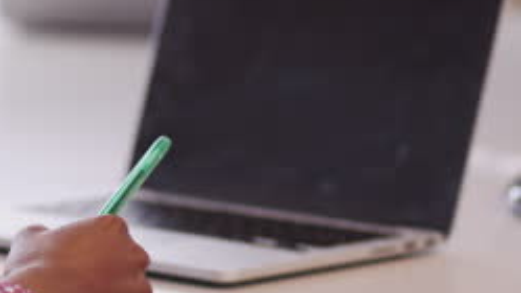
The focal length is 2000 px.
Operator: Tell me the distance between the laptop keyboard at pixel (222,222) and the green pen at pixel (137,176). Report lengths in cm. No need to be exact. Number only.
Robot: 24
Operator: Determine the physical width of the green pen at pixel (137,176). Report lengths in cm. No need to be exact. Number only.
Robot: 1
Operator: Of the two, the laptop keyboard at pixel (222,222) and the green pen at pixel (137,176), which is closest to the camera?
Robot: green pen
